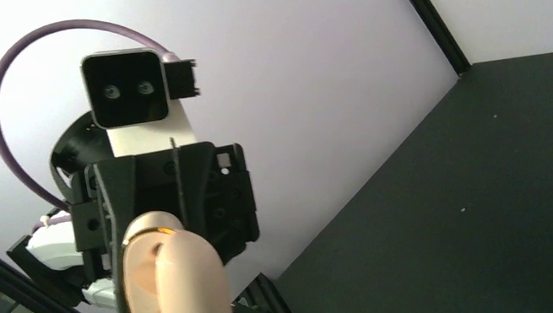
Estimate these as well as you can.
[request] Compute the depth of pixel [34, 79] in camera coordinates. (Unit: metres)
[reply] From the lens, pixel [34, 79] is about 0.669 m away.
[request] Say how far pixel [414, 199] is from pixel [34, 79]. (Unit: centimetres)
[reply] Pixel [414, 199] and pixel [34, 79] sit about 71.2 cm from each other.
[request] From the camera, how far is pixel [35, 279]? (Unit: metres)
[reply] Pixel [35, 279] lies at roughly 0.480 m from the camera.
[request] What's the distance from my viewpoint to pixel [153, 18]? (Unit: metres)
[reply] The distance between the lens and pixel [153, 18] is 0.707 m.
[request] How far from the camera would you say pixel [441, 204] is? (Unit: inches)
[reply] The depth of pixel [441, 204] is 23.3 in.
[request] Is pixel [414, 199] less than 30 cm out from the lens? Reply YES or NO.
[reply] NO.
